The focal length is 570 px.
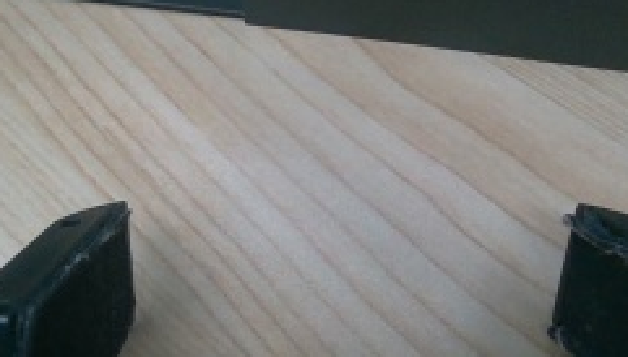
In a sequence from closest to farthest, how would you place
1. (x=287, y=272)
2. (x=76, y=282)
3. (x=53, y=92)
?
(x=76, y=282), (x=287, y=272), (x=53, y=92)

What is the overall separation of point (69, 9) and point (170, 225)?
70 mm

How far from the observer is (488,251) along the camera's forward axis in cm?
11.1

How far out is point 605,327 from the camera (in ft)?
0.244

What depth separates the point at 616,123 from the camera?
0.128m

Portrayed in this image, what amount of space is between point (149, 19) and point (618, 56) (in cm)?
11.1

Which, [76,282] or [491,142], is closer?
[76,282]

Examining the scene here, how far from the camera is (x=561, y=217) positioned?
0.377 feet

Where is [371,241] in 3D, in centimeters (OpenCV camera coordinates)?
(1.1, 1.2, 11.1)

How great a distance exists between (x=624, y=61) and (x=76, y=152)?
125mm

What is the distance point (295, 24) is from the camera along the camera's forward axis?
14.0 centimetres

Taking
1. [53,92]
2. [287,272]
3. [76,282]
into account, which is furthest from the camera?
[53,92]

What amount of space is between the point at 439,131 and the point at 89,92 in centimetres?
8.0

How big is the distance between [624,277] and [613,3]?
0.075 m

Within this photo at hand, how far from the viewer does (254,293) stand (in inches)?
4.13

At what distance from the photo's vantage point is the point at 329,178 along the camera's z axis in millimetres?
119

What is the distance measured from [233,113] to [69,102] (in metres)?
0.038

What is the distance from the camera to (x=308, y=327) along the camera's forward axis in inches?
4.01

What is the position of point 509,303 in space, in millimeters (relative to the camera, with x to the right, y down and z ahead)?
(36, 23, 105)

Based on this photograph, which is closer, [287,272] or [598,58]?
[287,272]

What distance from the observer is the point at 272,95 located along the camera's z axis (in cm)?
13.0

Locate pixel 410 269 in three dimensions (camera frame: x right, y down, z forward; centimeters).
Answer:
(1.8, 1.7, 10.8)

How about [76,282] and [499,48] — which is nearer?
[76,282]
